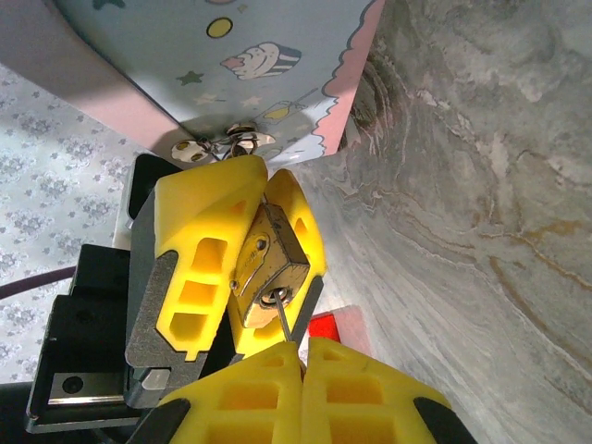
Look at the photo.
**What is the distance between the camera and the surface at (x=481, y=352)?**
108 mm.

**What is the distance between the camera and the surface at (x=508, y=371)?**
97 mm.

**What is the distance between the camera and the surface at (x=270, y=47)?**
89 mm.

